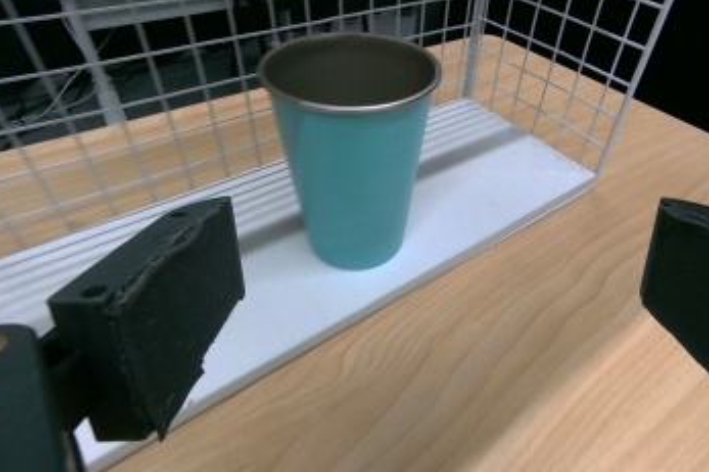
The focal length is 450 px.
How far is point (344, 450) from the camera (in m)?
0.204
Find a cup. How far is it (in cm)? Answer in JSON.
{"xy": [350, 152], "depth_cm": 20.1}
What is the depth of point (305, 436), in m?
0.208
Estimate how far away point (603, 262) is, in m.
0.304
